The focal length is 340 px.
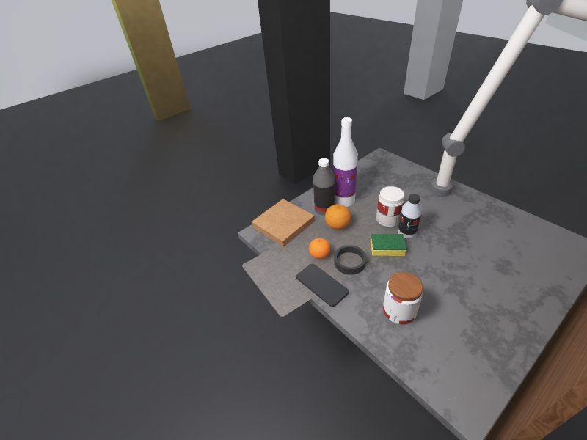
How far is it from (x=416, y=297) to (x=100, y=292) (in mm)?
1649

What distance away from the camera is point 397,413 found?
1256 mm

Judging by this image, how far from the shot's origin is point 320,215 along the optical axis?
3.754 feet

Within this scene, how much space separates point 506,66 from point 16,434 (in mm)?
2064

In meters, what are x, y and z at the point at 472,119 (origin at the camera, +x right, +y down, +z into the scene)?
(0.521, -0.293, 0.986)

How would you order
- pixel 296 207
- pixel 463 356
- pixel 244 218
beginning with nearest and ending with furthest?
pixel 463 356, pixel 296 207, pixel 244 218

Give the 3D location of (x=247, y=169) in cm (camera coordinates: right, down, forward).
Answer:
(-34.1, -37.3, 252.5)

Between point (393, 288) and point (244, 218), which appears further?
point (244, 218)

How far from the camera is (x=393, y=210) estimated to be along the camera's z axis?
3.360ft

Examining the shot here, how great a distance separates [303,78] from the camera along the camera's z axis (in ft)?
6.36

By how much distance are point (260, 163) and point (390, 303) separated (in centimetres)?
195.2

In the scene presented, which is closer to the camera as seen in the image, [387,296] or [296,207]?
[387,296]

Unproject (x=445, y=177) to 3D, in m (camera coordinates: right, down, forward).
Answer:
(0.503, -0.140, 1.128)

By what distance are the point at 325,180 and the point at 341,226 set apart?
153mm

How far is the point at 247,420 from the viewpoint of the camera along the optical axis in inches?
50.18

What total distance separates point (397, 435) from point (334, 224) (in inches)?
31.68

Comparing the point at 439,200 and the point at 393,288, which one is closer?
the point at 393,288

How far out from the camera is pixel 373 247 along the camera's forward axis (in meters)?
0.98

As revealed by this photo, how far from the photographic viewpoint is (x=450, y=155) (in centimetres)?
106.1

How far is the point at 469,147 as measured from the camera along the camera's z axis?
99.40 inches

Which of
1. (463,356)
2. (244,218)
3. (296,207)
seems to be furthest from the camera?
(244,218)

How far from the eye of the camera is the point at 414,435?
1.20m

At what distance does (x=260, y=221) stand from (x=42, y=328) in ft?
4.37
